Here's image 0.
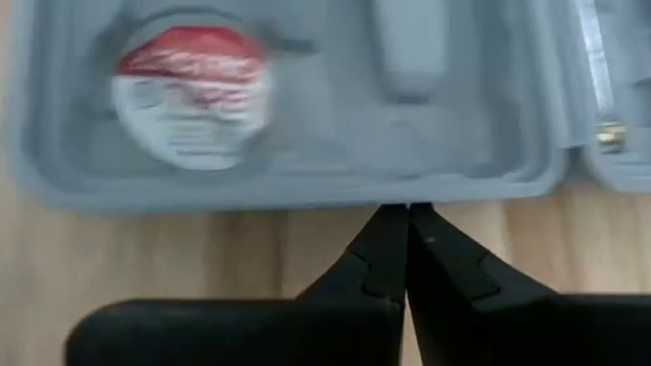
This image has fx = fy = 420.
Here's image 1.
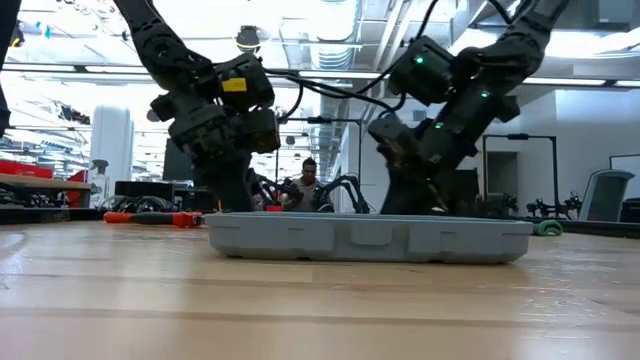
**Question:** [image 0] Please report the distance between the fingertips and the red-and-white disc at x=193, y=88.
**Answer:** It's 6.1 centimeters.

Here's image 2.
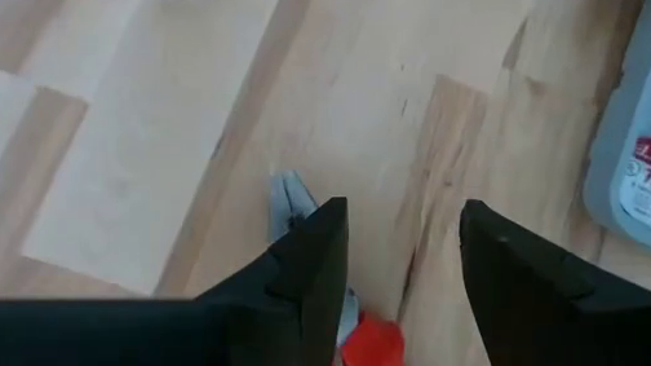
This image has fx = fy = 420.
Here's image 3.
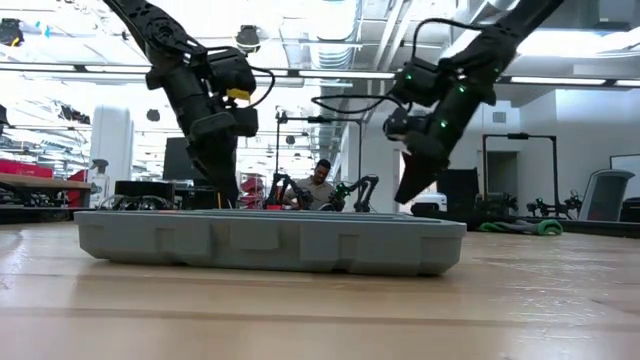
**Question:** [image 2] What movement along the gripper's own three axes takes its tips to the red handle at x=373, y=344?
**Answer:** I'd say 0.9 centimeters left, 4.6 centimeters down and 0.4 centimeters forward.

